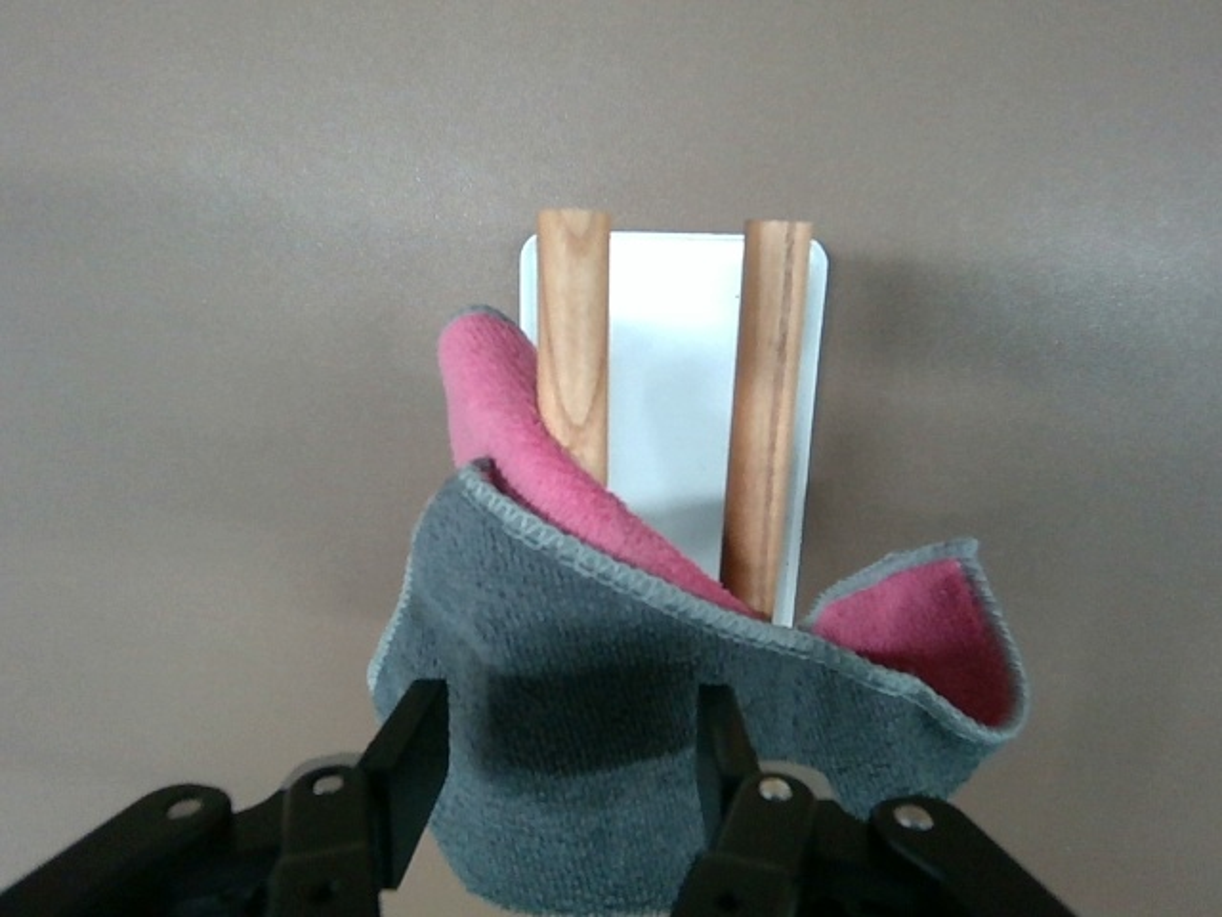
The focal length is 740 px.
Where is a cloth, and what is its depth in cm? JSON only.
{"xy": [650, 753], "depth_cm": 15.7}
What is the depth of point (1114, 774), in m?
0.300
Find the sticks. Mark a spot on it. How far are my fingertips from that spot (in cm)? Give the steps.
Where the fingertips would meet: pixel (570, 746), depth: about 16.4 cm
Sticks: pixel (573, 344), depth: about 14.4 cm
Forward = object depth - fingertip depth = 14.4 - 16.4 = -2.0 cm
Right of the fingertips: about 0.2 cm
Down from the fingertips: about -8.6 cm
Straight-line distance = sqrt(forward^2 + right^2 + down^2) = sqrt((-2.0)^2 + 0.2^2 + (-8.6)^2) = 8.8 cm
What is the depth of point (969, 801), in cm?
30.9
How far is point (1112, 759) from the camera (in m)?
0.299
